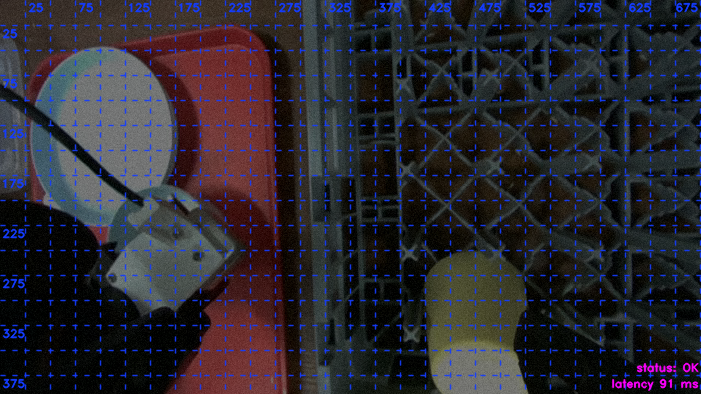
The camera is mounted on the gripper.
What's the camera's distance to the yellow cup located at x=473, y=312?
About 21.3cm
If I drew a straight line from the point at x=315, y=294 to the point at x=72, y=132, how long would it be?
About 36.0cm
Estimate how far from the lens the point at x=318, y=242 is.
About 22.7cm
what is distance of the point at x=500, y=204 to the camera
About 29.1cm
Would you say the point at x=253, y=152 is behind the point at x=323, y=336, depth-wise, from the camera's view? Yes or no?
Yes
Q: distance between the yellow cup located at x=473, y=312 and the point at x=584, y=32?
About 22.1cm
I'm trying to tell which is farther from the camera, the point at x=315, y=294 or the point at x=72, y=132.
The point at x=72, y=132
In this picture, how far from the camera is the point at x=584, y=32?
About 26.0cm
